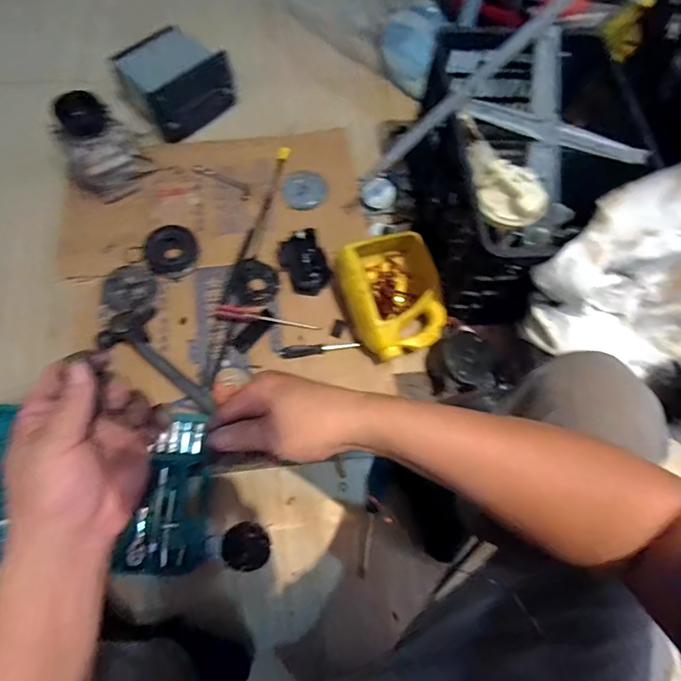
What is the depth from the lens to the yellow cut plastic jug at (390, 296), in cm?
84.6
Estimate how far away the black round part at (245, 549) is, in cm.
73.4
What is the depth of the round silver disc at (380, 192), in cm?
97.6
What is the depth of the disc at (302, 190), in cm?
100.3
